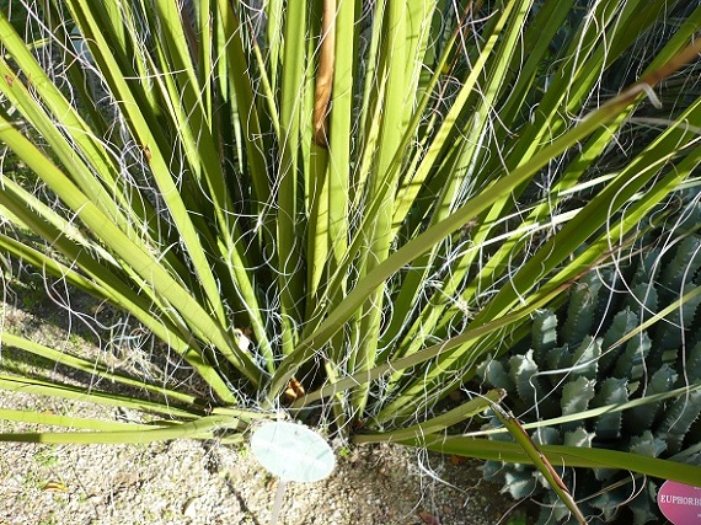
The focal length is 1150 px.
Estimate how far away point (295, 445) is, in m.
1.580
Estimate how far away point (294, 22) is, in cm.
132.4
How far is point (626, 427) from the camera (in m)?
1.688
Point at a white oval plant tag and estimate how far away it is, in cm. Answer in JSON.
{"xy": [293, 451], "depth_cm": 157.4}
